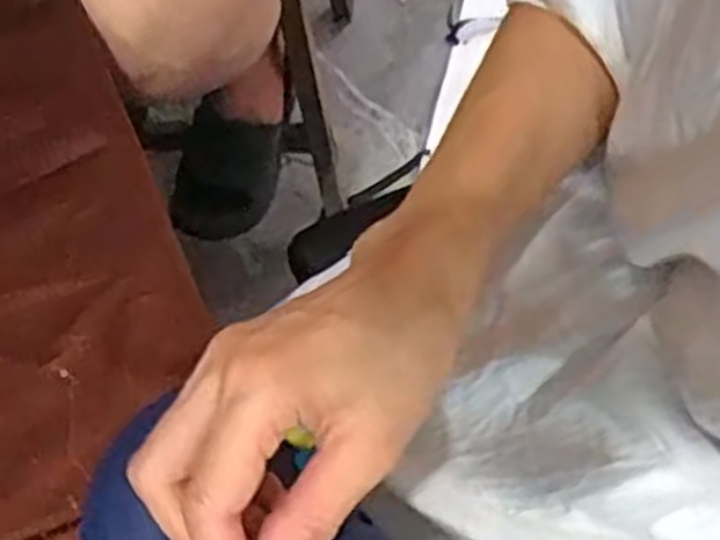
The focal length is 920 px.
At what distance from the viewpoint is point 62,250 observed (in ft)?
1.529

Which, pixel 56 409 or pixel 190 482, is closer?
pixel 190 482

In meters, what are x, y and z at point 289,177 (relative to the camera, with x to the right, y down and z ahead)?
(-0.098, -0.121, 1.222)

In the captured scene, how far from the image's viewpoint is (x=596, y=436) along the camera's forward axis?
1.416 feet

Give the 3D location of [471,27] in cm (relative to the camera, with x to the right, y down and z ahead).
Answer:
(15.6, -35.4, 139.2)

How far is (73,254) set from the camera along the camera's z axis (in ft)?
1.519

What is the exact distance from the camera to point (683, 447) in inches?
15.86

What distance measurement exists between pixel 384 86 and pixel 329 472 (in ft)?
3.620

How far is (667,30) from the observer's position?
341 millimetres

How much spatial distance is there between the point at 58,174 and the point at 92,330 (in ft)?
0.334

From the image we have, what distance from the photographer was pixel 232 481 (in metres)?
0.272

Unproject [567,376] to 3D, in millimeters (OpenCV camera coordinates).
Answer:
(96, 51, 446)

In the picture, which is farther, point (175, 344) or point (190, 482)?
point (175, 344)

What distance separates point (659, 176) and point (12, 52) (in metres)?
0.381

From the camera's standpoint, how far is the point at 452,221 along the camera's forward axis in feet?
1.087

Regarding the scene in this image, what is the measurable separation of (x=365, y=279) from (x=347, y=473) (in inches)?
2.55

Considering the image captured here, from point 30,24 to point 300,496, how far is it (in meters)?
0.389

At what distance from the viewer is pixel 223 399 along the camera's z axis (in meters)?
0.277

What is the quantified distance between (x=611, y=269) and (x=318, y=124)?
0.708 m

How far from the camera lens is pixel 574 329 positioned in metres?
0.445
